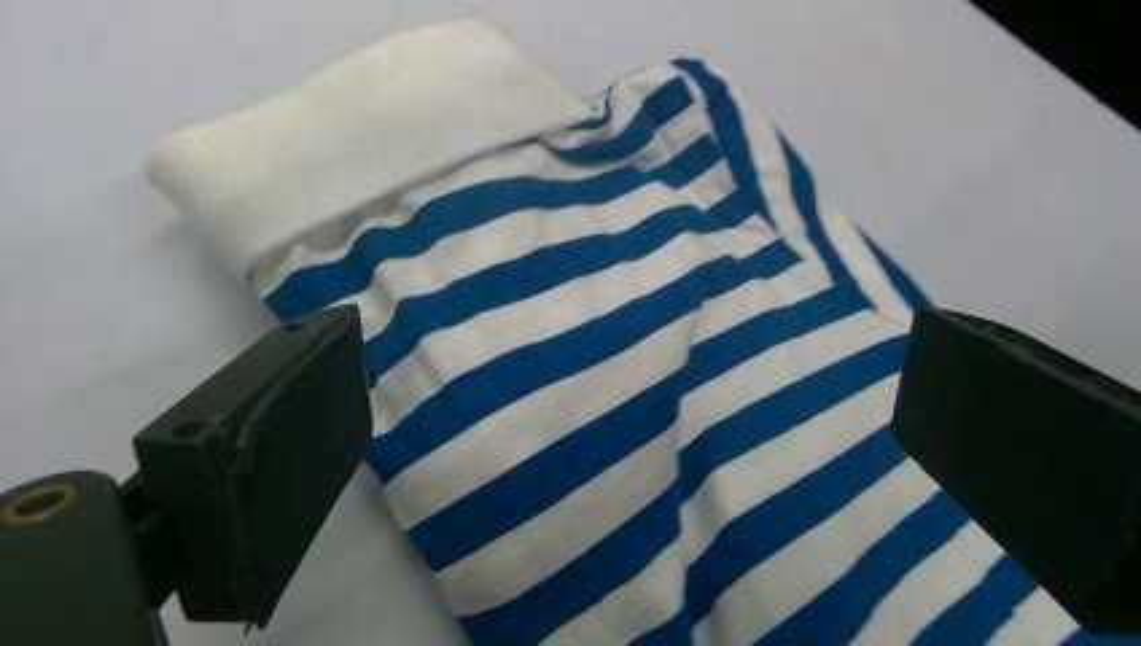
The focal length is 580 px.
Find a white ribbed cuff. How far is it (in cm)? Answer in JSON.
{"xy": [437, 95], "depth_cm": 13.0}
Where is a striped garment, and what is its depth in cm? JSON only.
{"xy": [636, 310], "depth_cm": 12.7}
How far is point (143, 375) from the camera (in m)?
0.119
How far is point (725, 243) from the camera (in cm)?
15.5
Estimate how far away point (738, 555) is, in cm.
10.9
